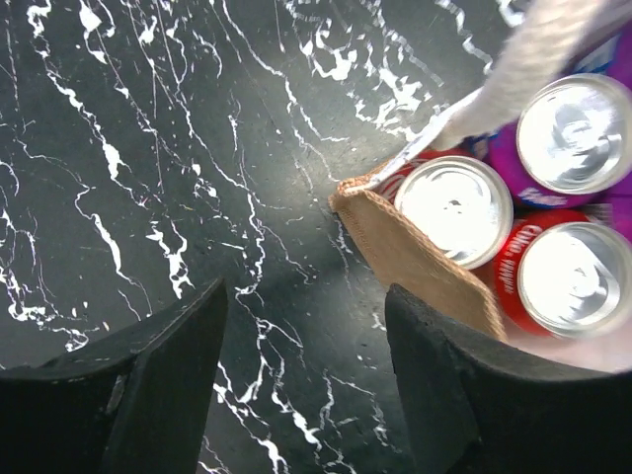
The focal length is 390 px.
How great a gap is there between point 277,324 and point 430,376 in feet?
0.72

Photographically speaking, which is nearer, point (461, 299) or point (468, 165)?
point (461, 299)

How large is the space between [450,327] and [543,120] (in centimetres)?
13.1

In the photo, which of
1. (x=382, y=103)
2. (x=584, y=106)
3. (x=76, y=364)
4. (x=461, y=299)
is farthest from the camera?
(x=382, y=103)

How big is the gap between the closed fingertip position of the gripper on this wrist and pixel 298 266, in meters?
0.15

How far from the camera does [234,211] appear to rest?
0.30m

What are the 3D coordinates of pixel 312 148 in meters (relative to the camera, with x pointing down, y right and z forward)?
(-0.069, 0.003, 0.294)

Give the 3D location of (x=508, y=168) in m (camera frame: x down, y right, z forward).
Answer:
(-0.034, 0.094, 0.182)

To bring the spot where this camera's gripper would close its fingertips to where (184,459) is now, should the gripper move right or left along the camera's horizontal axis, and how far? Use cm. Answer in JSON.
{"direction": "left", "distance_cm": 3.1}

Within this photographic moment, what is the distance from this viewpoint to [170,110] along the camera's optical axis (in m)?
0.30

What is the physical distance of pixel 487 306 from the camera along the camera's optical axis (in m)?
0.14

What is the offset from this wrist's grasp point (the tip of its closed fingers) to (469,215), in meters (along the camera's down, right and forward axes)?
(-0.030, 0.076, 0.029)

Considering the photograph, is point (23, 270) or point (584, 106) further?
point (23, 270)

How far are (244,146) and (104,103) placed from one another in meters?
0.12

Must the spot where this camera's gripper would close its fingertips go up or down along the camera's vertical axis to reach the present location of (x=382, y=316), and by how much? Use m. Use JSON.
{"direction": "down", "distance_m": 0.040}

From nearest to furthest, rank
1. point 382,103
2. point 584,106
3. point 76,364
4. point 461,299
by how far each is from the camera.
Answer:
1. point 76,364
2. point 461,299
3. point 584,106
4. point 382,103

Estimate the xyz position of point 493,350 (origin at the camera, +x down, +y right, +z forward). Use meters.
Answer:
(0.023, 0.039, 0.081)

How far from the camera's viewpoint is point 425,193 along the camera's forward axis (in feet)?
0.59

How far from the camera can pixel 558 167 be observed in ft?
0.57

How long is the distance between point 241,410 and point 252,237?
13.9cm

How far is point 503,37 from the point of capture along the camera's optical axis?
282 mm

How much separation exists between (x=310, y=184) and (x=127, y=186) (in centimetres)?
14.4

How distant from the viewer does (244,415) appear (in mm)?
309

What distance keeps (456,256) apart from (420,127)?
5.66 inches

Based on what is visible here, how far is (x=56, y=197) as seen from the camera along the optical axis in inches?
12.07

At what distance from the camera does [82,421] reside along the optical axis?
5.7cm

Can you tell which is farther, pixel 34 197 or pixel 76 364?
pixel 34 197
